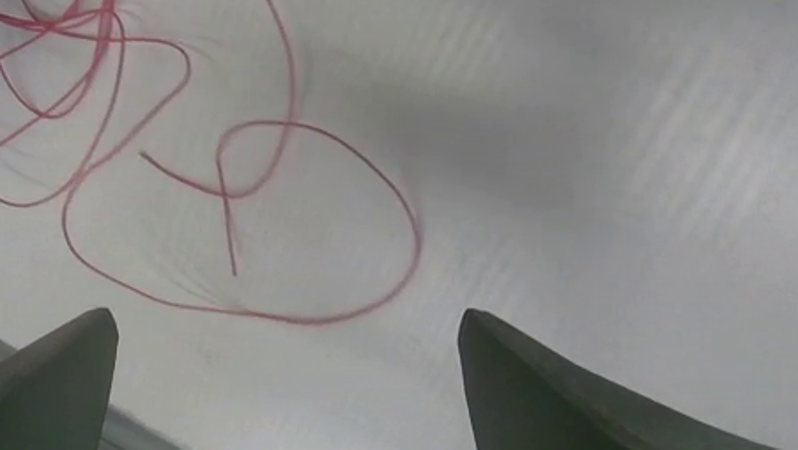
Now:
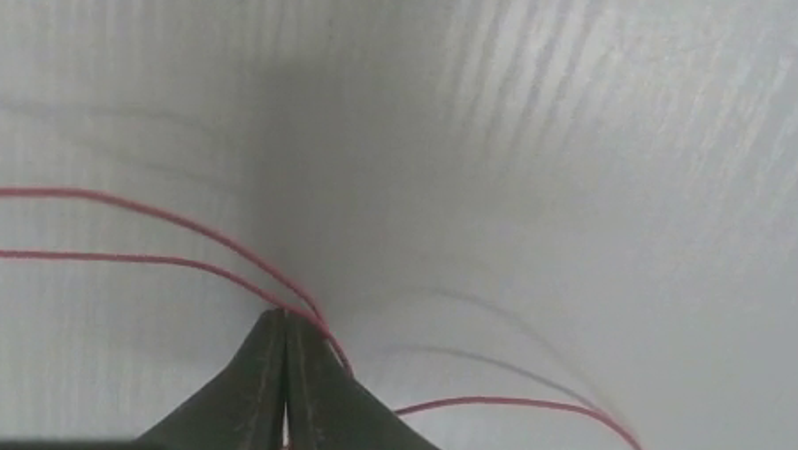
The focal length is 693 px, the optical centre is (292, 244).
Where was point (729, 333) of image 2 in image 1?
[587, 247]
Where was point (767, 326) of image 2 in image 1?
[613, 248]
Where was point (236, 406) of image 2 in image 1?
on the gripper
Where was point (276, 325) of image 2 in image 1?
on the gripper
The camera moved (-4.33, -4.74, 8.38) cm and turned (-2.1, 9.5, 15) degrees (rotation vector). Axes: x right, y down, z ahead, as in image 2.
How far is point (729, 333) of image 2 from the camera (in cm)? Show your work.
Match in image 1: (587, 247)
Lens distortion: small
With the camera's turn undone = (587, 247) rotated by (2.1, -9.5, -15) degrees = (449, 164)
Shift in x = 449 - 729 = -280 px
Pixels from centre = 449 - 292 = 157 px
Depth = (focal length * move right - pixels from centre * move ahead) / shift = (693 * (-4.33) - 157 * 8.38) / (-280) = (-3000.69 - 1315.66) / (-280) = -4316.35 / (-280) = 15.4 cm
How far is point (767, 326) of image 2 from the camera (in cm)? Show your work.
Match in image 1: (613, 248)
Lens distortion: small
With the camera's turn undone = (613, 248) rotated by (2.1, -9.5, -15) degrees = (472, 159)
Shift in x = 472 - 767 = -295 px
Pixels from centre = 472 - 292 = 180 px
Depth = (focal length * move right - pixels from centre * move ahead) / shift = (693 * (-4.33) - 180 * 8.38) / (-295) = (-3000.69 - 1508.4) / (-295) = -4509.09 / (-295) = 15.3 cm
